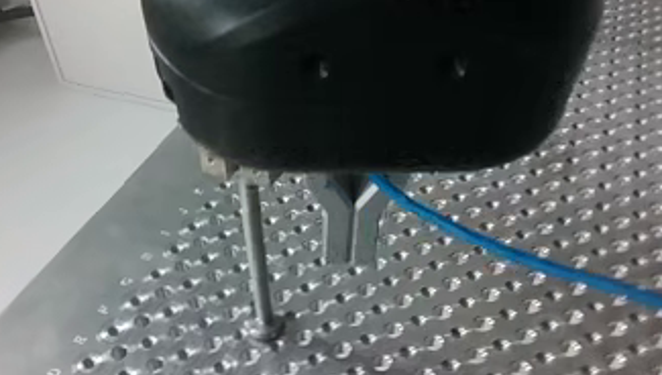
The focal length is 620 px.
Operator: Give a pixel on a post, and its distance along the optical axis in centimeters.
Robot: <257, 247>, 26.8 centimeters
